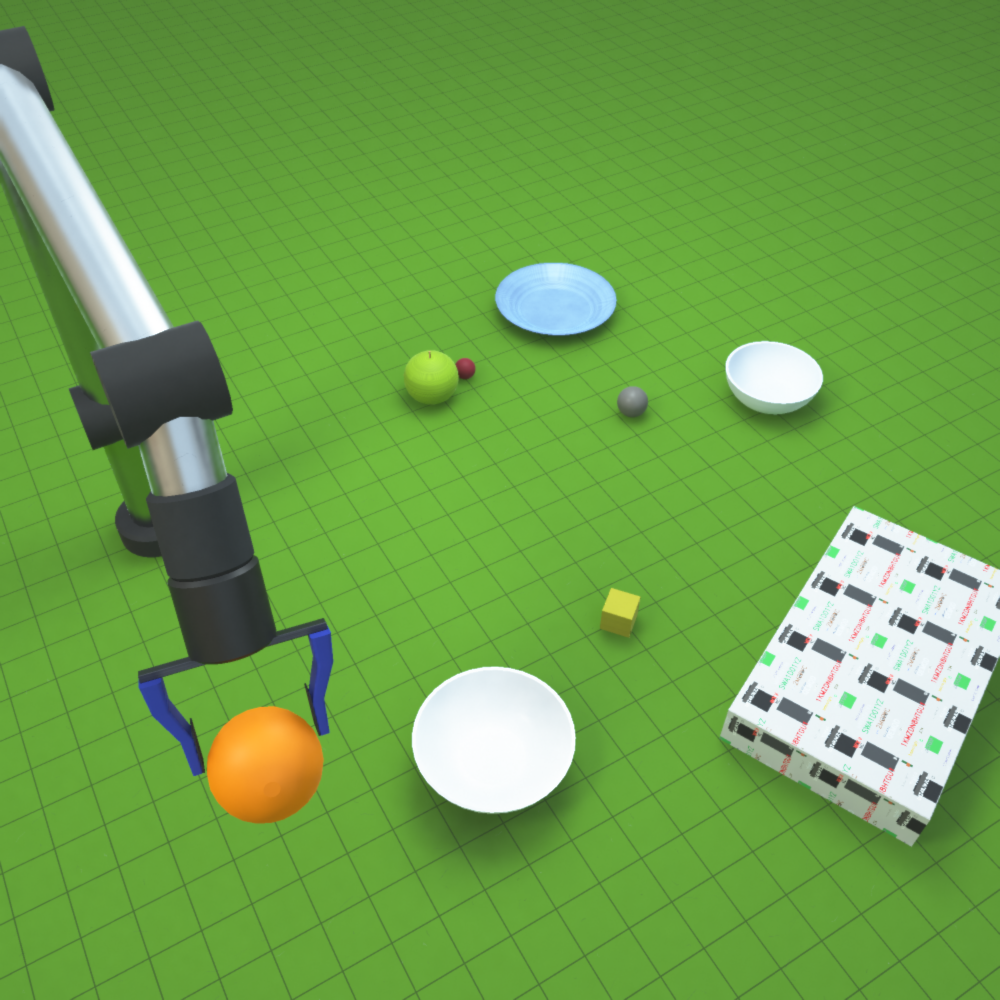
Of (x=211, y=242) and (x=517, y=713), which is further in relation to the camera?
(x=211, y=242)

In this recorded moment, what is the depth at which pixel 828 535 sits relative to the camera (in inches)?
46.63

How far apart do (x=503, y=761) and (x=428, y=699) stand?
9.4 cm

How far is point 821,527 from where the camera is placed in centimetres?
119.3

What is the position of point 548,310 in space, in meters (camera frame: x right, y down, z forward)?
(0.070, -0.273, 1.468)

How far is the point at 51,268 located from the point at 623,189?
104.7 cm

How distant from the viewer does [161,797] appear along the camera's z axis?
0.958 m

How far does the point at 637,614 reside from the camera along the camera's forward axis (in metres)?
1.104

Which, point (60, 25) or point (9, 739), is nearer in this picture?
point (9, 739)

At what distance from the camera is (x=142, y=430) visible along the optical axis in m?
0.652

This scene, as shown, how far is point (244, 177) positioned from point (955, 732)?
138.3 cm

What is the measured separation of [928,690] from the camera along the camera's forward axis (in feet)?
3.210

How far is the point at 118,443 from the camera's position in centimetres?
104.5

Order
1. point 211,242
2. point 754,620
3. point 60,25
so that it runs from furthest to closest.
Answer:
point 60,25 > point 211,242 > point 754,620

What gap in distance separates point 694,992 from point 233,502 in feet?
1.811

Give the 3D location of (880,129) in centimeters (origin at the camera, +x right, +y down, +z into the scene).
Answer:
(69.1, -67.3, 184.9)

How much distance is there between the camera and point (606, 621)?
107.9cm

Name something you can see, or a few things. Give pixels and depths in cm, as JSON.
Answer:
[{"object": "cube", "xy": [619, 612], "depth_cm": 106.7}, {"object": "plate", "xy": [555, 298], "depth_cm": 148.8}]
